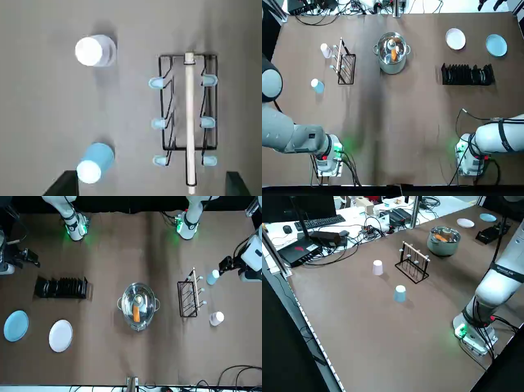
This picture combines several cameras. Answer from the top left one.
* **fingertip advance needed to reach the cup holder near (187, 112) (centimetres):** 26.0
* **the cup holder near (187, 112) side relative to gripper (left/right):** right
